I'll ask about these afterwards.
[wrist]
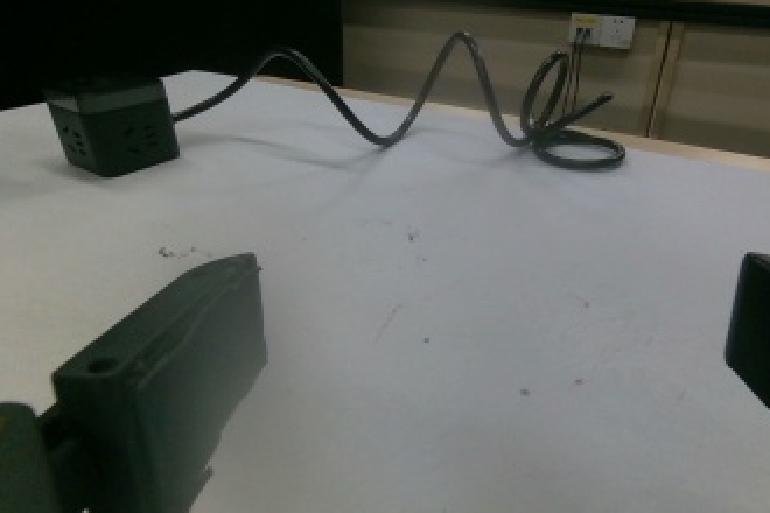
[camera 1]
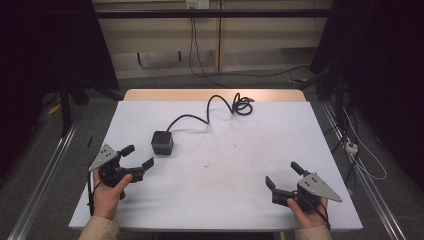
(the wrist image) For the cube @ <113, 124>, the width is 0.08 m.
